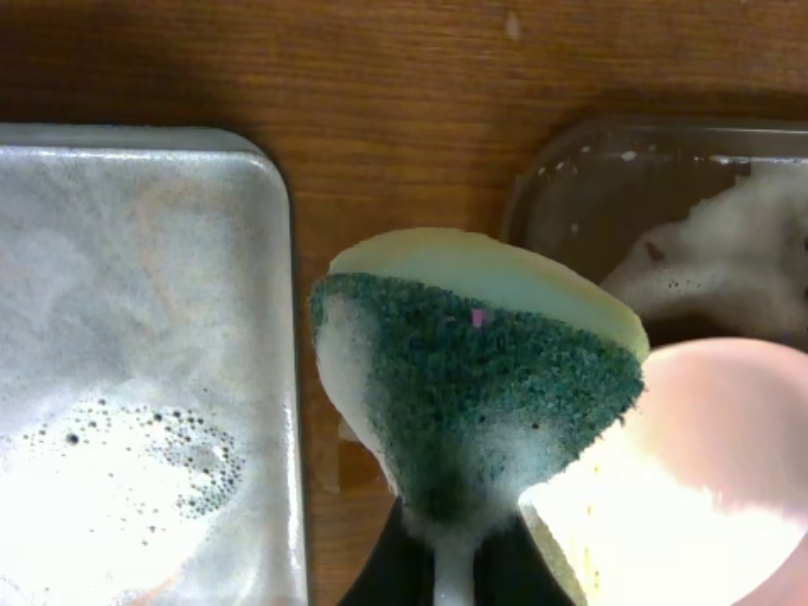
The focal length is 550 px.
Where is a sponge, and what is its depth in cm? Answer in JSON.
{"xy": [480, 347], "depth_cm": 7.4}
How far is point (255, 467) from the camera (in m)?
0.243
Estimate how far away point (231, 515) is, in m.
0.249
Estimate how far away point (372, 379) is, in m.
0.079
